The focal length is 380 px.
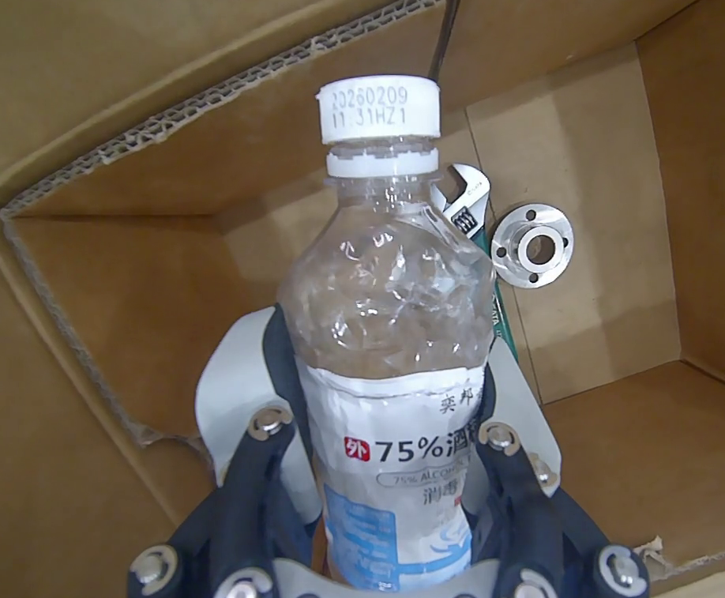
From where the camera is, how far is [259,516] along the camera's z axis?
6.9 cm

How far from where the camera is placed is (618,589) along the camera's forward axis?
56 millimetres

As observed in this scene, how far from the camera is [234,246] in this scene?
0.28 m

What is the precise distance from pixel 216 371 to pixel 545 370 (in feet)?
0.86

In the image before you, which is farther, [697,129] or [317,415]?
[697,129]

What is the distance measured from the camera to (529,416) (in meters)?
0.10

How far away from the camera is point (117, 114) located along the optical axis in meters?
0.12

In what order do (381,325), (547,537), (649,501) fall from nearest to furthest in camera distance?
(547,537) < (381,325) < (649,501)

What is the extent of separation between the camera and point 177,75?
12.0 cm

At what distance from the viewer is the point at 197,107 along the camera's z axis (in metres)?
0.13

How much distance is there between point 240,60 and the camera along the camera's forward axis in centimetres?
12.2

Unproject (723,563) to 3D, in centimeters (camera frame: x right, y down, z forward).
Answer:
(15.4, 11.1, 12.8)

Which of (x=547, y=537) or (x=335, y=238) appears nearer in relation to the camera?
(x=547, y=537)

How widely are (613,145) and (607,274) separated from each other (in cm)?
8.8

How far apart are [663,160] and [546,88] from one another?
93mm

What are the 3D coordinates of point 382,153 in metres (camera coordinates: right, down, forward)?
(0.005, -0.036, 0.099)

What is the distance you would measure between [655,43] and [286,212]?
0.25 metres

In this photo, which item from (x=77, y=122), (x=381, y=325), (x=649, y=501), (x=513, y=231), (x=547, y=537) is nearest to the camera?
(x=547, y=537)

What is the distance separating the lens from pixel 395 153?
9.9cm

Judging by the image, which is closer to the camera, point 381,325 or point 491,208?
point 381,325

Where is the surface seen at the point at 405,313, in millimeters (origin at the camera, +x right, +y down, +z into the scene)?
(11, 4, 94)

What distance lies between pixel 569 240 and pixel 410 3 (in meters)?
0.18

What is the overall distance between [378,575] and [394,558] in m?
0.01
